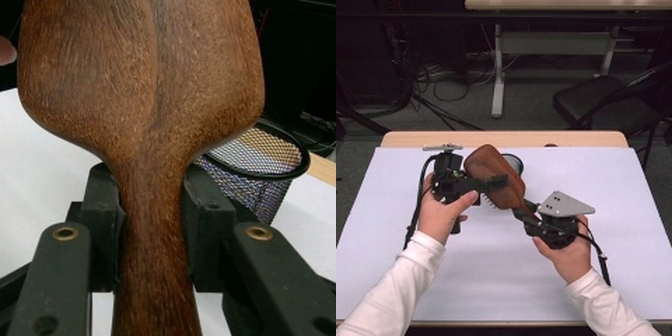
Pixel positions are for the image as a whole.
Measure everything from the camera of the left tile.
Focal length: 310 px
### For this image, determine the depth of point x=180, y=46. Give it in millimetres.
79

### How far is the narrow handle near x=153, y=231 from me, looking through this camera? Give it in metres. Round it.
0.07

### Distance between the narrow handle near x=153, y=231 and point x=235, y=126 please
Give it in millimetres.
35

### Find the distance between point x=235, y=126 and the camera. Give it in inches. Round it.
3

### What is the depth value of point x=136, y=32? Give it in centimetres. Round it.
8

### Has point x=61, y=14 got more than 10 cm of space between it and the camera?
No

